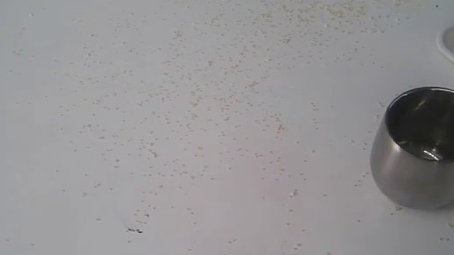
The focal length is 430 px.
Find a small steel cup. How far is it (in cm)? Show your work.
Pixel: (431, 137)
Endpoints: (401, 204), (452, 90)
Apparent size = sqrt((452 - 401)^2 + (204 - 90)^2) = 125 px
Real size: about 9.0 cm
Depth = focal length * real size / apparent size = 430 * 9.0 / 125 = 31.0 cm
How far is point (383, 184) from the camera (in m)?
0.336
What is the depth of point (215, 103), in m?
0.439
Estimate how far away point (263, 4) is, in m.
0.513
